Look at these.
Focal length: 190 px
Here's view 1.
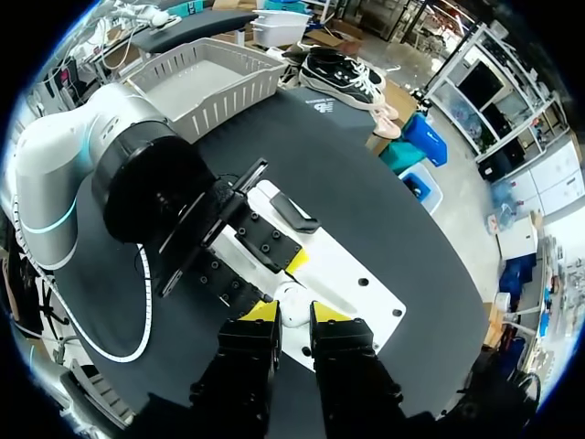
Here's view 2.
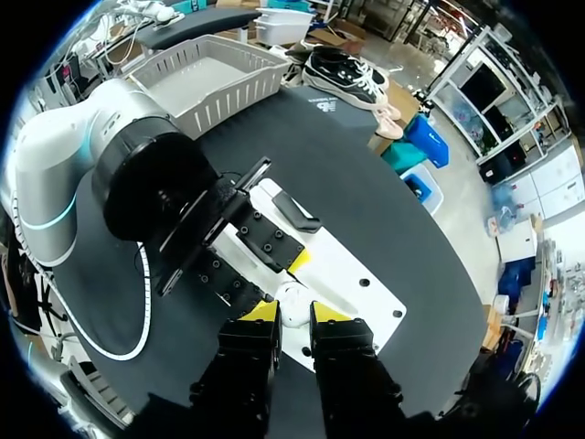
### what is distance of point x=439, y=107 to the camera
1861 millimetres

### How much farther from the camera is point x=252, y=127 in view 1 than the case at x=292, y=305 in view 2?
188 millimetres

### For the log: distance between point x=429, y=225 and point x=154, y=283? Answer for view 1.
474 millimetres

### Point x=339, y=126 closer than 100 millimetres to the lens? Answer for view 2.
No

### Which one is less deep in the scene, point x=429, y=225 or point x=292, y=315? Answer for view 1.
Point x=292, y=315

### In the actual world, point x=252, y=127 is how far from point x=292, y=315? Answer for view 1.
311 millimetres

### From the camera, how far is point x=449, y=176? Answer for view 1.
1471 millimetres

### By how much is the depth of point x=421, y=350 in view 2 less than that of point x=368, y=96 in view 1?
231 millimetres

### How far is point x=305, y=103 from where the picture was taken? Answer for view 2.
333 millimetres

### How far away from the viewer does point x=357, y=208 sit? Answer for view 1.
289 millimetres

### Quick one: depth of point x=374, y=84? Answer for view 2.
455 millimetres

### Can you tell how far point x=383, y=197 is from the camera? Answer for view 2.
301 millimetres

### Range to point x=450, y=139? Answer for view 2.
1680 millimetres

